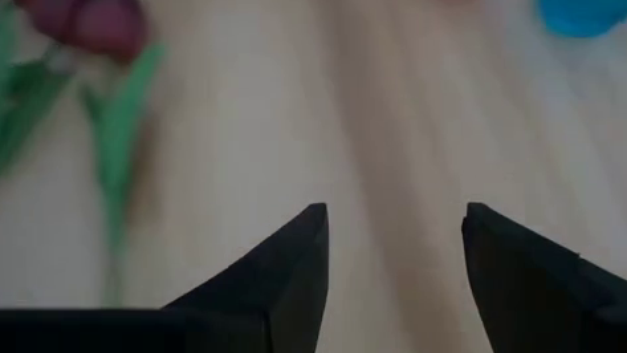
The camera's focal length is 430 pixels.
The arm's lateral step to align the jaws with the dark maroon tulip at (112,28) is 6 in to the left.
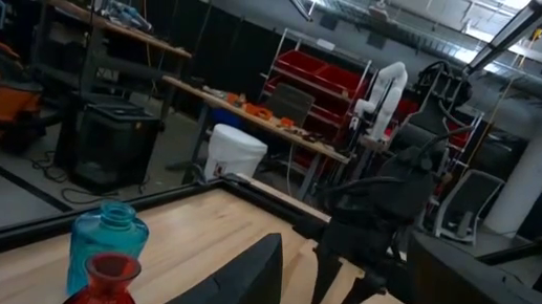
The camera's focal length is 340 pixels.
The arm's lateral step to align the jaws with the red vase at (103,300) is 7 in to the left.
